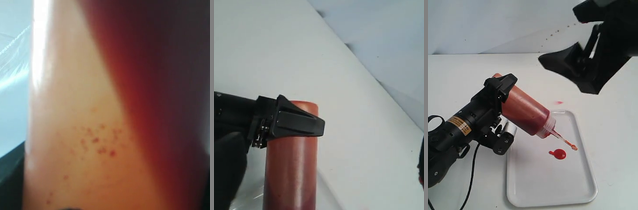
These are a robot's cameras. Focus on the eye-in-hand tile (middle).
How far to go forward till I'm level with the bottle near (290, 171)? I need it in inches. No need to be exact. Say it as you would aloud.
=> Six inches.
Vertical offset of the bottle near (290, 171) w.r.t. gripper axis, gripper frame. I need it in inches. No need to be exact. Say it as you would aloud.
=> Down by five inches.
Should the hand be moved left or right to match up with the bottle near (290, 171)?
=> Left.
